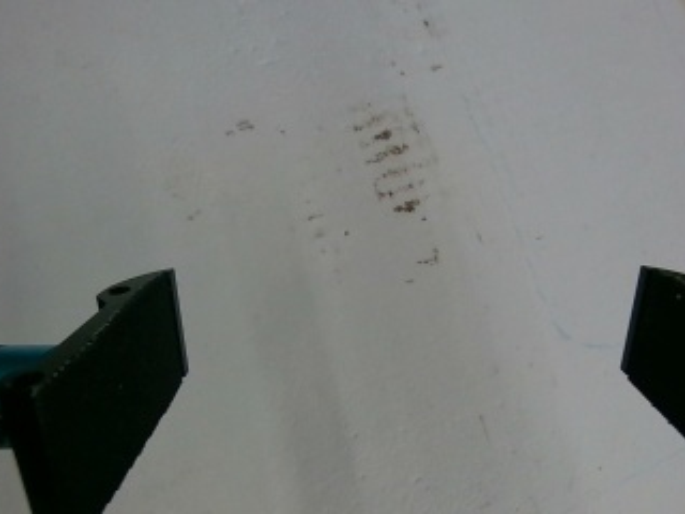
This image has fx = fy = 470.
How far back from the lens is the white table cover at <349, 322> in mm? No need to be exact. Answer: 251
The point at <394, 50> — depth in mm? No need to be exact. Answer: 288
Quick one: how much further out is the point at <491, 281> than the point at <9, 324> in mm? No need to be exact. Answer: 46
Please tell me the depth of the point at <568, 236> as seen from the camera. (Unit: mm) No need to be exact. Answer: 285
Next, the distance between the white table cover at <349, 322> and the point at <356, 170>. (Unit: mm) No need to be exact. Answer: 87
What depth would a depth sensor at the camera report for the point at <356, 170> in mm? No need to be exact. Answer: 268
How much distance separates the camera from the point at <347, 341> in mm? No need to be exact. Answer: 249
